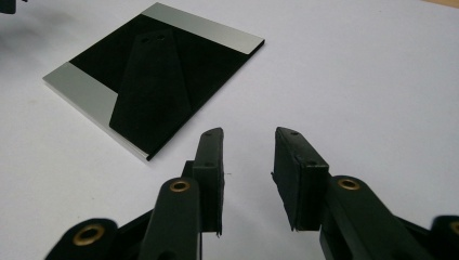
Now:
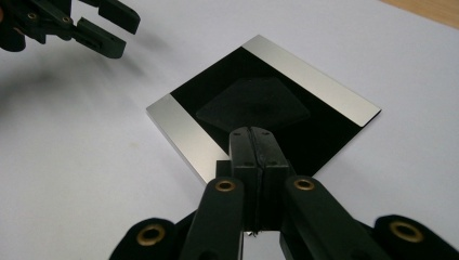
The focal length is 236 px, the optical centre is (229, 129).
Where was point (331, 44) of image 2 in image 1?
[223, 0]
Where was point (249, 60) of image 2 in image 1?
[148, 22]
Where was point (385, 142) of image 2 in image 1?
[269, 62]
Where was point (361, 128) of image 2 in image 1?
[247, 55]
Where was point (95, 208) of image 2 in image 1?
out of view
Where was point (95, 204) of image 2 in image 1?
out of view
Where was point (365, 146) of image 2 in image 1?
[251, 69]
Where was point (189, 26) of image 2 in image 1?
[92, 5]
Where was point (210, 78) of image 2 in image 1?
[110, 43]
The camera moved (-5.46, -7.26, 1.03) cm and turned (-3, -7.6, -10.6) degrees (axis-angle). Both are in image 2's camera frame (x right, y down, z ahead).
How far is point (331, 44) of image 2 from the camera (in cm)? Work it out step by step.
In image 1: (223, 0)
Lens distortion: small
Corrected for the turn = (223, 0) rotated by (3, 7.6, 10.6) degrees = (281, -14)
Disparity in y = -14 - 44 = -58 px
Pixels from centre = -14 - 129 = -143 px
Depth = (focal length × move down - pixels from centre × move ahead) / disparity = (236 × (-7.26) - (-143) × 1.03) / (-58) = (-1713.36 - (-147.29)) / (-58) = -1566.07 / (-58) = 27.0 cm
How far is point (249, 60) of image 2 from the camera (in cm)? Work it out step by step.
In image 1: (148, 22)
Lens distortion: small
Corrected for the turn = (148, 22) rotated by (3, 7.6, 10.6) degrees = (202, 0)
Disparity in y = 0 - 60 = -60 px
Pixels from centre = 0 - 129 = -129 px
Depth = (focal length × move down - pixels from centre × move ahead) / disparity = (236 × (-7.26) - (-129) × 1.03) / (-60) = (-1713.36 - (-132.87)) / (-60) = -1580.49 / (-60) = 26.3 cm
